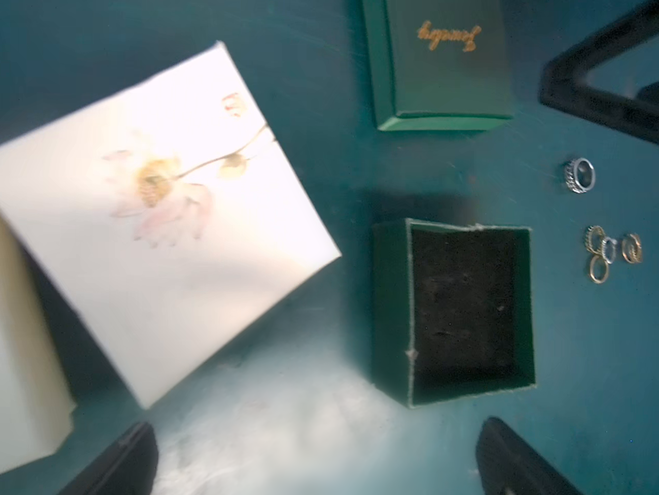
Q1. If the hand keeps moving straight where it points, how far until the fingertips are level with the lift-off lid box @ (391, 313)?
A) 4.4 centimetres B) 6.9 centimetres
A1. B

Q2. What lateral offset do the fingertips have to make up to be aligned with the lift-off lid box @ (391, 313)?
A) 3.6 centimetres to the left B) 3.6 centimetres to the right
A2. B

